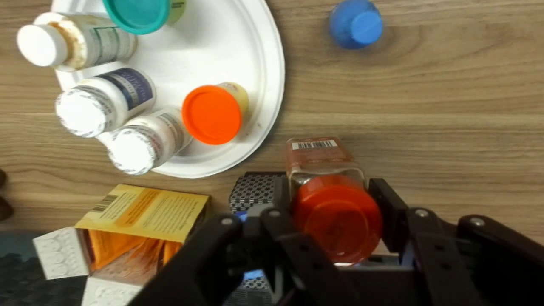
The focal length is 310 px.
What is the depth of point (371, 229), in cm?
14.4
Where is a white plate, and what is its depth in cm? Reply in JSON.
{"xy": [219, 47], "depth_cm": 28.8}
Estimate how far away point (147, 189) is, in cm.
36.1
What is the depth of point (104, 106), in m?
0.242
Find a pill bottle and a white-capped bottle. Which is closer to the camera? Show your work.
Pill bottle: at (70, 43), depth: about 22.5 cm
White-capped bottle: at (154, 136), depth: about 25.2 cm
Depths: 22.5 < 25.2
Closer: pill bottle
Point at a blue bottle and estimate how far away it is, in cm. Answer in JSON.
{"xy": [355, 26], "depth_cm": 16.7}
